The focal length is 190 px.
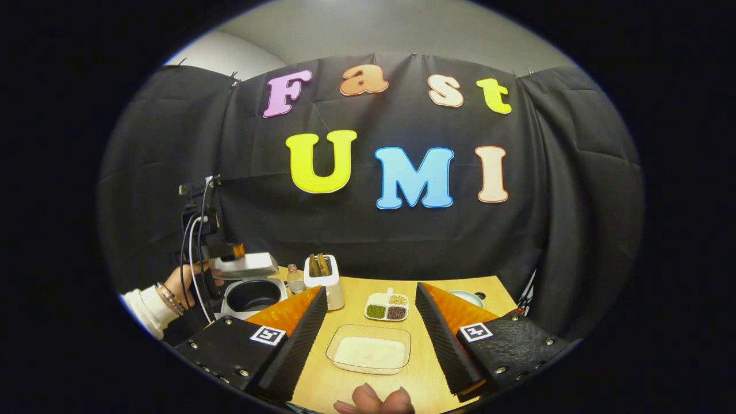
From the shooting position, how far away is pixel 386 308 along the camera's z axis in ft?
1.965

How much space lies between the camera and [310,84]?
2.236 ft

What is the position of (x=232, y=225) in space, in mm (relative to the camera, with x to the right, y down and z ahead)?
(-797, 96, 855)

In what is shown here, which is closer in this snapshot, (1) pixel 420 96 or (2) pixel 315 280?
(2) pixel 315 280

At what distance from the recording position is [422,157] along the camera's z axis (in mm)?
752

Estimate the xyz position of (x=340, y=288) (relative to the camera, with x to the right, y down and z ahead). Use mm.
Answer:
(-103, 310, 593)

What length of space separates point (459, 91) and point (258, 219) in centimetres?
128.3

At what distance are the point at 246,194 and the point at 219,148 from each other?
0.408 meters

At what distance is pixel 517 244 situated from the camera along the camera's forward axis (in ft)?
2.425

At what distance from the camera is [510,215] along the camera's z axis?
0.749m

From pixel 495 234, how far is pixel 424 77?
0.967 meters

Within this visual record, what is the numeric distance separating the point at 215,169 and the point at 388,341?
1252 mm

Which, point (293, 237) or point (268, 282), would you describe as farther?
point (293, 237)

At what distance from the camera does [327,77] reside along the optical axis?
0.671m

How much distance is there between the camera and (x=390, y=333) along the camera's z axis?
0.462m

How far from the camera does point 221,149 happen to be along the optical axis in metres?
0.767

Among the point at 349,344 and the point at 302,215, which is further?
the point at 302,215

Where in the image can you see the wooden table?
[466,284]
